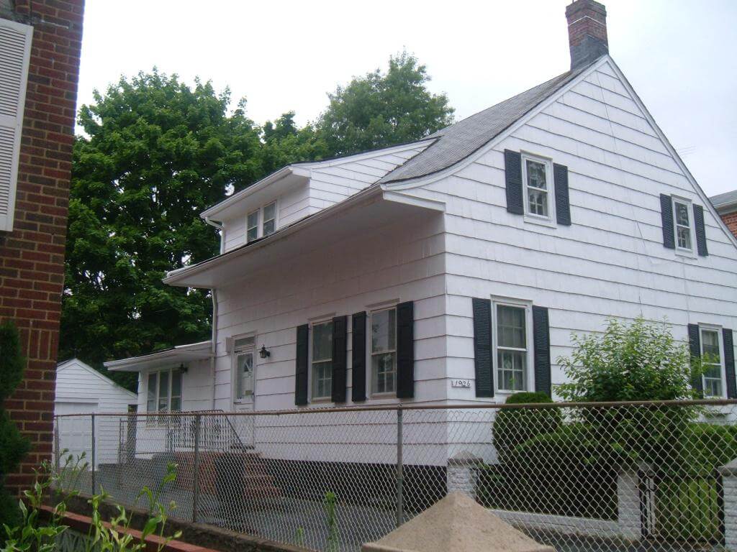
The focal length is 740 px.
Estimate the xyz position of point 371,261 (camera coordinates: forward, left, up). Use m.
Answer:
(11.70, -0.05, 0.23)

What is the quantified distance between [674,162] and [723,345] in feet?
12.1

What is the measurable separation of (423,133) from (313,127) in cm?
549

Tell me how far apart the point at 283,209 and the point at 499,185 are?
5.28 metres

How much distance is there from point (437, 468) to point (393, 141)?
26.0 metres

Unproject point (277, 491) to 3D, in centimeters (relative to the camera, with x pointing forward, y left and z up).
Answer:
(745, 92, -218)

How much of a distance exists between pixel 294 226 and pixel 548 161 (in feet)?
14.4

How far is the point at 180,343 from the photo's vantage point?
26.4 m

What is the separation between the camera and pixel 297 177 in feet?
47.0

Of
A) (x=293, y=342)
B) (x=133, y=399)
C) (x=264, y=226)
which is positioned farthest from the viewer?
(x=133, y=399)

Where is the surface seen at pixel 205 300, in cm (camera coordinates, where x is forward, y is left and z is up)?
(2652, 584, -86)

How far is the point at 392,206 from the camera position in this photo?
1030cm

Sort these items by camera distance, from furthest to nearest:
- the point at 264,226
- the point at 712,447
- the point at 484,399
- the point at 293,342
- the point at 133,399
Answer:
the point at 133,399
the point at 264,226
the point at 293,342
the point at 484,399
the point at 712,447

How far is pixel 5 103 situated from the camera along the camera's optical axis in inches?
209

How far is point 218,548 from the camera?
6805 mm

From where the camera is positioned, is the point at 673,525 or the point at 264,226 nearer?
the point at 673,525

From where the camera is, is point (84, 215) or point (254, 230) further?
point (84, 215)

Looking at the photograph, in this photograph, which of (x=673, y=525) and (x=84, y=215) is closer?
(x=673, y=525)

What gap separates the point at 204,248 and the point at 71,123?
20944mm

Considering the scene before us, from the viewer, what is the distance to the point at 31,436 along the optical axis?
5.18 meters

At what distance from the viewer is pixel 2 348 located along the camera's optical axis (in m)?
4.47

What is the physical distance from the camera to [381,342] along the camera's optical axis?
37.4 ft

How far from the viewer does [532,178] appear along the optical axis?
39.9ft
